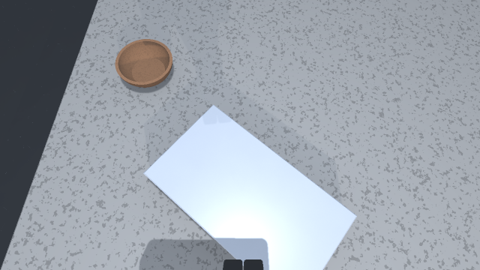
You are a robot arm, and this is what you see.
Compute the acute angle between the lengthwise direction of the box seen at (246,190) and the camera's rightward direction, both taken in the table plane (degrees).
40

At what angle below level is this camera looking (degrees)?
67

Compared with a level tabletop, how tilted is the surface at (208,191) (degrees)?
0

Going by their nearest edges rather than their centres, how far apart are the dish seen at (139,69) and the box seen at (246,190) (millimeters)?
54

